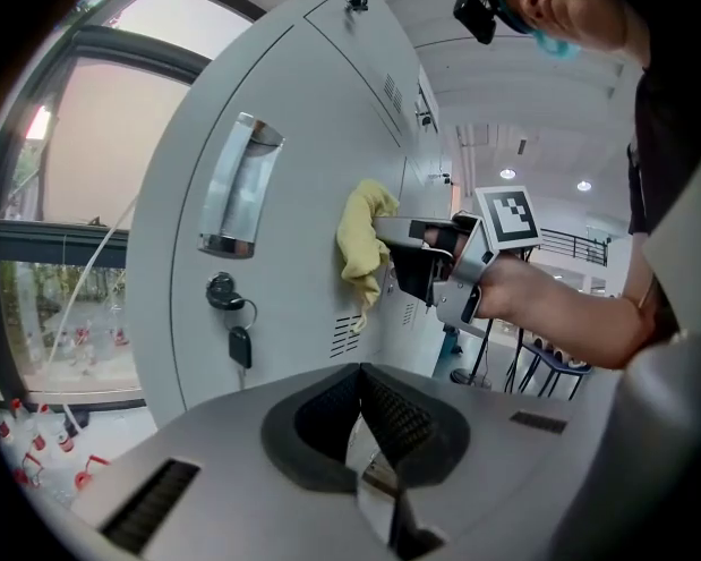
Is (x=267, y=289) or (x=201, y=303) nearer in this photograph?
(x=201, y=303)

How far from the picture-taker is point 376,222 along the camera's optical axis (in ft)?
0.63

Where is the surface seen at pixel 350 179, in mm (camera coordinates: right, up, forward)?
(-1, 125, 194)

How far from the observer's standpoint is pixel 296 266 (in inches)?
6.33

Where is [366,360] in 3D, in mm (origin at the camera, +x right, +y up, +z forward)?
(31, -160, 321)

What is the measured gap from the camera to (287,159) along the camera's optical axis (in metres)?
0.13

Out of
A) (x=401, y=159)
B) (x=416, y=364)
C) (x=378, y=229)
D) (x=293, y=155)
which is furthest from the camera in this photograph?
(x=416, y=364)

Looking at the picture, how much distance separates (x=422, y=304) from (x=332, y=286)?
48.3cm

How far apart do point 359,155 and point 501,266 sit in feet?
0.70

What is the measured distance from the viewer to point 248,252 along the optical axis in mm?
122

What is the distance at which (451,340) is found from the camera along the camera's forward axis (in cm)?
171.6

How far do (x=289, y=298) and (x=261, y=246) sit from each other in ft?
0.19

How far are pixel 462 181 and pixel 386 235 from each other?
6.63 metres

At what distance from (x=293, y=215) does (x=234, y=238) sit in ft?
0.19

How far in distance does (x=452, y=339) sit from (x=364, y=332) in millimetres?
1911

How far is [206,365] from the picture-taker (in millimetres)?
104

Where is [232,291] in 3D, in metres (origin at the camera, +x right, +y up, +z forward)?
(-0.088, -0.008, 0.115)

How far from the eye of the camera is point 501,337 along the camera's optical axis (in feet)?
8.86

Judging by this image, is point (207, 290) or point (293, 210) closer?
point (207, 290)

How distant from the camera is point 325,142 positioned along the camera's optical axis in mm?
153

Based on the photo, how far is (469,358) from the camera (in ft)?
5.80

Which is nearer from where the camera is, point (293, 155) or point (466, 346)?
point (293, 155)

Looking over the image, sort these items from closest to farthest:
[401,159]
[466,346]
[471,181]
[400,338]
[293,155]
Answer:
[293,155] → [401,159] → [400,338] → [466,346] → [471,181]
